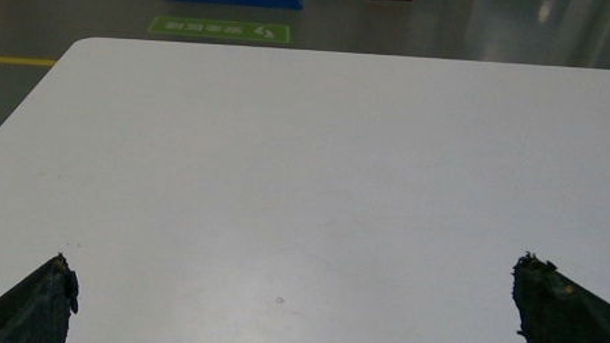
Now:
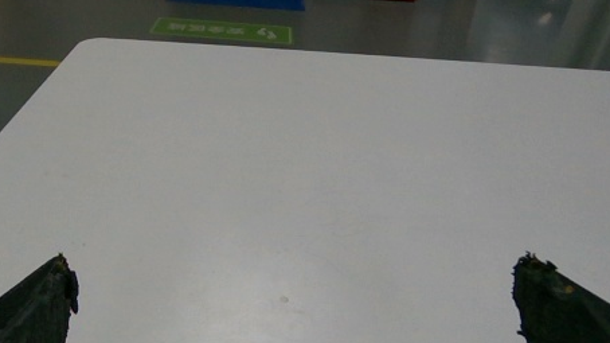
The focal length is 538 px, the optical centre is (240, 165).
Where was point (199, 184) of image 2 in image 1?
[195, 184]
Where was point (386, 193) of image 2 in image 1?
[383, 192]
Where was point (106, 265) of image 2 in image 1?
[101, 266]
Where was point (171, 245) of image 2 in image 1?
[167, 246]
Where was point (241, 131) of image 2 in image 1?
[237, 130]
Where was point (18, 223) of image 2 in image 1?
[12, 224]
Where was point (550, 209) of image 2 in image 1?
[548, 207]
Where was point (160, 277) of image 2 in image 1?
[156, 278]
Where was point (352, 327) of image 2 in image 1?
[349, 328]
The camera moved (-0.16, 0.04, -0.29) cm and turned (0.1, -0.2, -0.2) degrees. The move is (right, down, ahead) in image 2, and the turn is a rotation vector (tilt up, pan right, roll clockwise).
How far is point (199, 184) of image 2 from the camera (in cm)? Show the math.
In image 1: (195, 184)
Lens distortion: small
Corrected for the turn = (195, 184) rotated by (-0.1, 0.2, 0.2) degrees = (197, 185)
Parallax in x = 197 − 199 = -2 px, too small to triangulate
Depth ≈ 43.8 cm
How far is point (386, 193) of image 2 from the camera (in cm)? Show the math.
In image 1: (383, 192)
Lens distortion: small
Corrected for the turn = (383, 192) rotated by (-0.1, 0.2, 0.2) degrees = (385, 193)
Parallax in x = 385 − 386 = -1 px, too small to triangulate
Depth ≈ 44.1 cm
